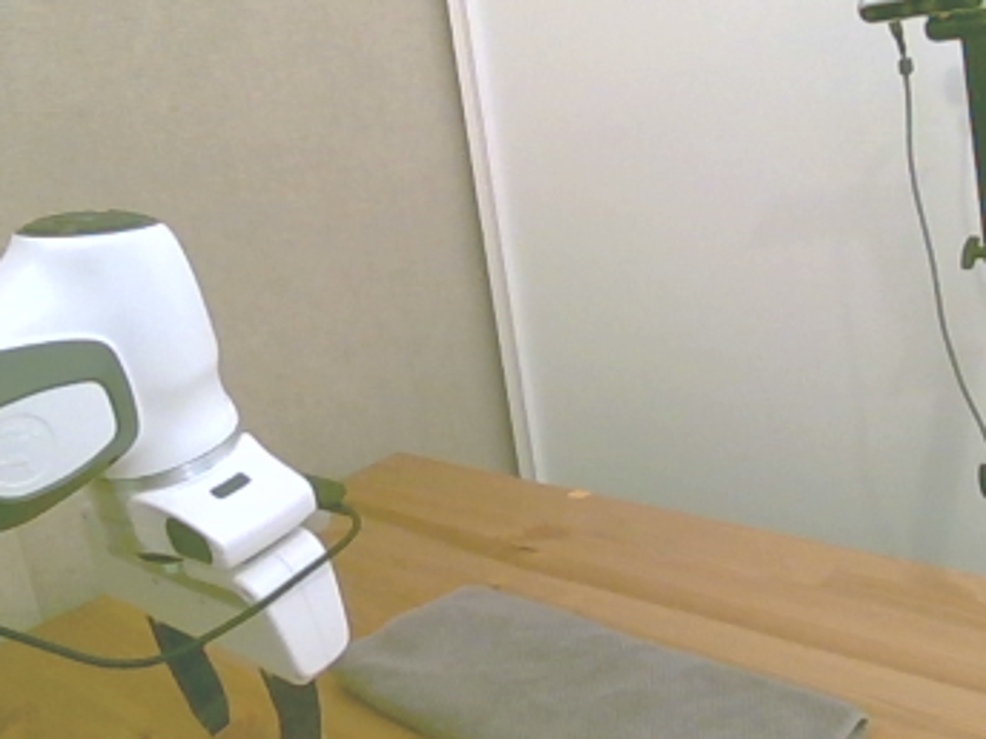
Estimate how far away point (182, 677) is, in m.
0.713
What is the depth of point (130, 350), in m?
0.563
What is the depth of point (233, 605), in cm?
61.7
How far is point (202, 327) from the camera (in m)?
0.595
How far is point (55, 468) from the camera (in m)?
0.526
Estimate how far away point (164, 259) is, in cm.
57.5
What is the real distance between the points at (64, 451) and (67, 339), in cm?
5.3
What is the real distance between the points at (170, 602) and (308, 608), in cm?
11.8
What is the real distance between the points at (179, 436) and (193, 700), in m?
0.220
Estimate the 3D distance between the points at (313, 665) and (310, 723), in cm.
8.6
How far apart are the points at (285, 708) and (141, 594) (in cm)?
11.9
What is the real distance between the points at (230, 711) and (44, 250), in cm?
34.3
